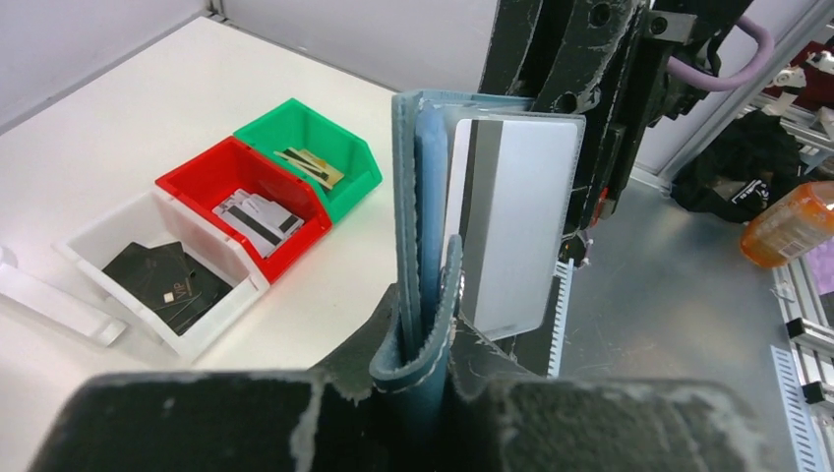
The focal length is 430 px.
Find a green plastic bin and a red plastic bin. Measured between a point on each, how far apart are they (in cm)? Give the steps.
Green plastic bin: pixel (290, 127), depth ≈ 65.4 cm
Red plastic bin: pixel (230, 167), depth ≈ 59.0 cm
Gap across the image ≈ 9.7 cm
Depth gap = 65.4 - 59.0 = 6.4 cm
Straight-line distance = √(gap across the image² + depth gap²) = √(9.7² + 6.4²) = 11.6 cm
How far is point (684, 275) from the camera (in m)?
0.719
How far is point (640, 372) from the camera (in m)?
0.585
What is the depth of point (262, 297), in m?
0.529
